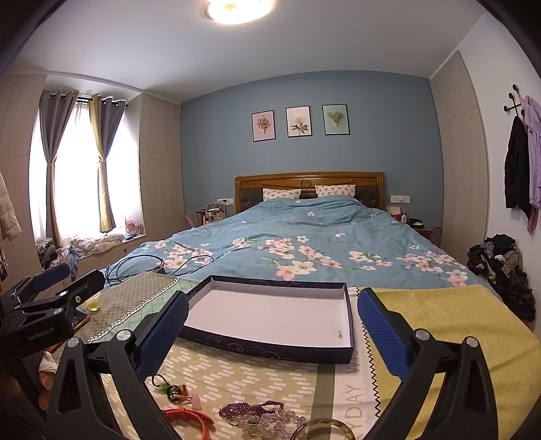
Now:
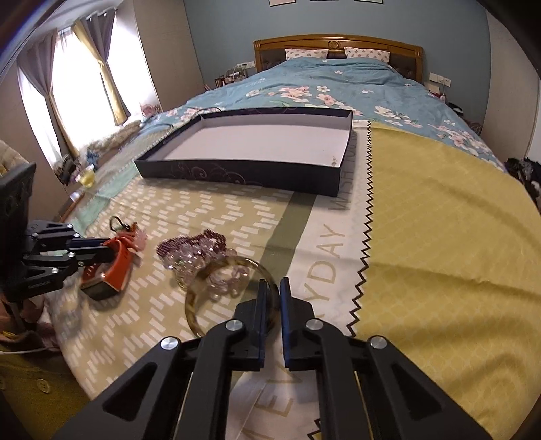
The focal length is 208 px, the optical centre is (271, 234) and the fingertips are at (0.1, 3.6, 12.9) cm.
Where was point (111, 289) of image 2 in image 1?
out of view
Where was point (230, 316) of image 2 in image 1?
out of view
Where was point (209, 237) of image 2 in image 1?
[270, 404]
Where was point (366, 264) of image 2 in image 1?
[379, 402]
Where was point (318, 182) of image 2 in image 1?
[336, 356]
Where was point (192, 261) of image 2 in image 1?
[270, 423]
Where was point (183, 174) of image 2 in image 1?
[217, 344]
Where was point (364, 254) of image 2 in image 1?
[376, 396]
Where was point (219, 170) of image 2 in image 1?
[257, 348]
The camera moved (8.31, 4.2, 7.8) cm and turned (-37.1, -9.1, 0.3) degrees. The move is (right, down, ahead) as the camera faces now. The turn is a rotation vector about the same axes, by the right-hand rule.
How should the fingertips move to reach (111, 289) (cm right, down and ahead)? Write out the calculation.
Match in image 1: out of view, so can't triangulate
Estimated depth ≈ 14.0 cm
Right of the camera ≈ -14.2 cm
Down from the camera ≈ 4.9 cm
Offset = (right, down, depth) - fingertips = (-14.2, 4.9, 14.0) - (0.1, 3.6, 12.9) = (-14.3, 1.3, 1.1) cm
Would the fingertips close on that exact spot? no
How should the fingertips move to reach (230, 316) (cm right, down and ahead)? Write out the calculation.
Match in image 1: out of view, so can't triangulate
Estimated depth ≈ 12.7 cm
Right of the camera ≈ -2.7 cm
Down from the camera ≈ 5.3 cm
Offset = (right, down, depth) - fingertips = (-2.7, 5.3, 12.7) - (0.1, 3.6, 12.9) = (-2.8, 1.7, -0.2) cm
Would the fingertips close on that exact spot? maybe
